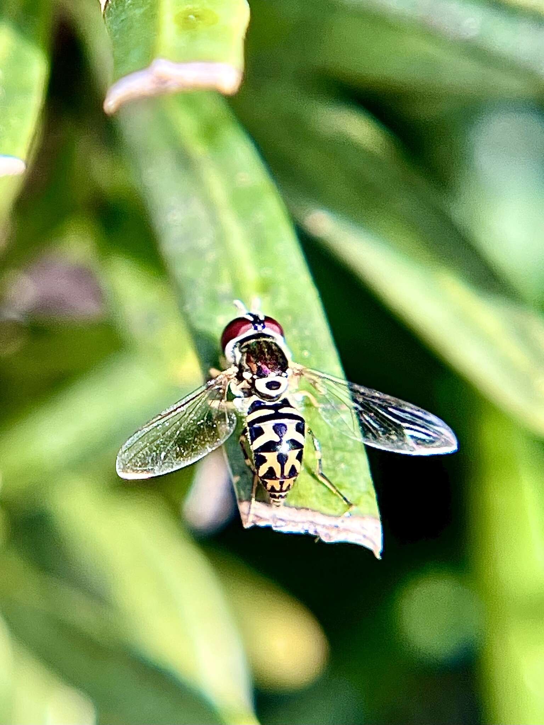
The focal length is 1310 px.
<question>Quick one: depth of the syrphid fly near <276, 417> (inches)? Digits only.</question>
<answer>1.8</answer>
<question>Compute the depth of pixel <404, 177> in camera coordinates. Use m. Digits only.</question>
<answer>0.052</answer>
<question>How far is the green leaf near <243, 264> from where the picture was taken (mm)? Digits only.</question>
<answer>45</answer>
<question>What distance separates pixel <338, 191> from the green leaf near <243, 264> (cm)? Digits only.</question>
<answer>0.8</answer>
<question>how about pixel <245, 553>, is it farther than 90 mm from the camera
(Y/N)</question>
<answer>N.</answer>
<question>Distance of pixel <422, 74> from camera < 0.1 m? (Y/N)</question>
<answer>Y.</answer>
